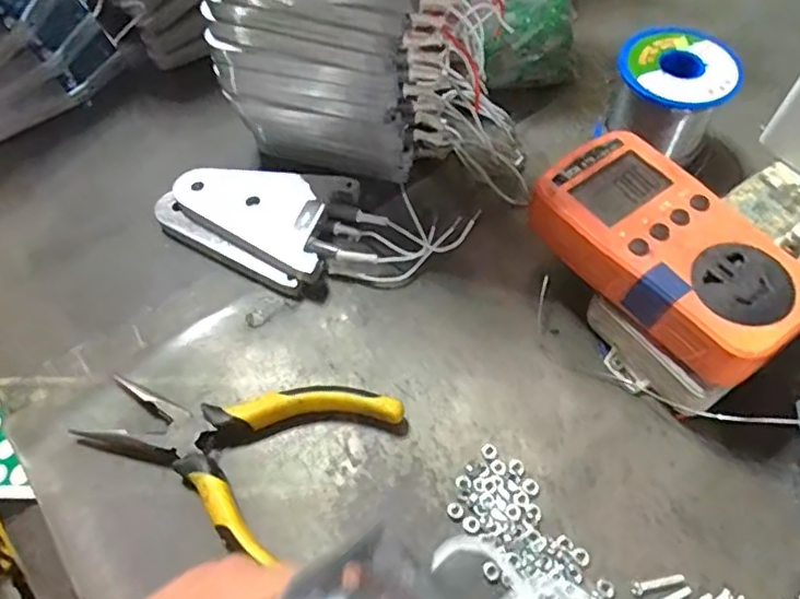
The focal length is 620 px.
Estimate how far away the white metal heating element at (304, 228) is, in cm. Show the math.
Opposite edges: (153, 209), (466, 238)
True size ≈ 18.3 cm
Size in pixels = sqrt((466 - 153)^2 + (238 - 209)^2) = 314 px
Distance = focal length * true size / size in pixels = 620 * 18.3 / 314 = 36.1 cm
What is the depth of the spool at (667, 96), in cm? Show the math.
Opposite edges: (700, 31), (659, 151)
True size ≈ 7.7 cm
Size in pixels = sqrt((700 - 659)^2 + (151 - 31)^2) = 127 px
Distance = focal length * true size / size in pixels = 620 * 7.7 / 127 = 37.6 cm
